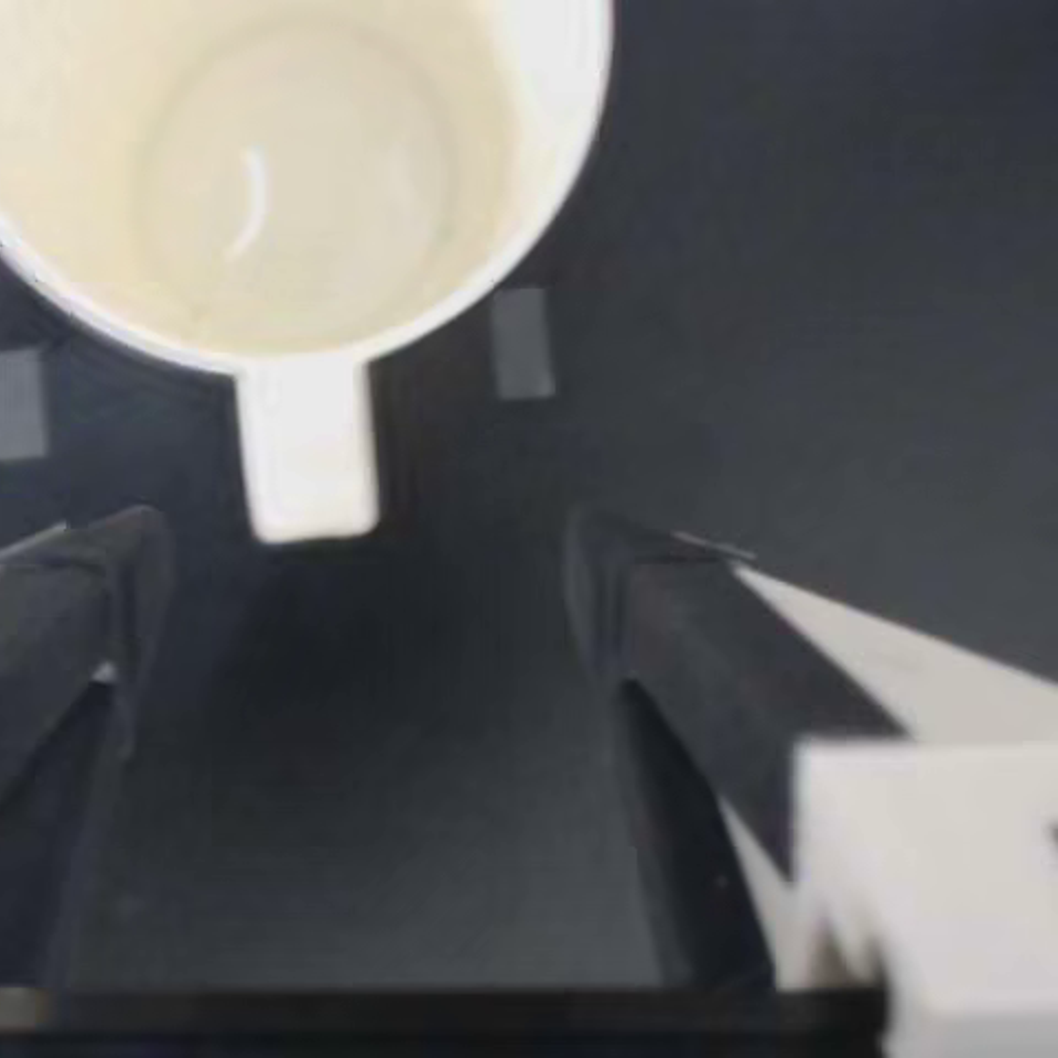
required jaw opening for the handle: 0.7 inches
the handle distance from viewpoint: 6.9 inches
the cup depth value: 9.7 inches
